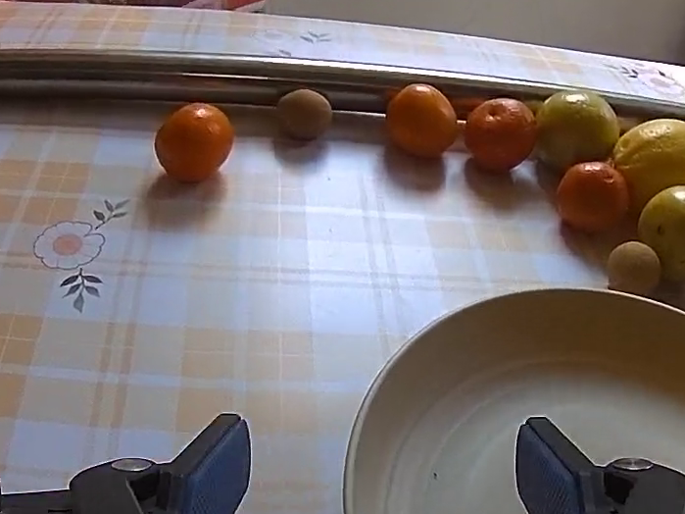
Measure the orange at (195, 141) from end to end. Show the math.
True size ≈ 3.8 cm
Edges: (166, 171), (224, 113)
Size in the image = √((224 − 166)² + (171 − 113)²) = 82 px
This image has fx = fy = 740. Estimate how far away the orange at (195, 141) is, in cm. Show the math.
Distance from the camera = focal length × true size / size in the image = 740 × 3.8 / 82 = 34.3 cm
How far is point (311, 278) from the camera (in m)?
0.31
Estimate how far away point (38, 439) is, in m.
0.22
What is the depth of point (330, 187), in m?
0.36
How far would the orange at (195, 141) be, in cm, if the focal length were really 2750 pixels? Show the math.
Distance from the camera = focal length × true size / size in the image = 2750 × 3.8 / 82 = 127.4 cm
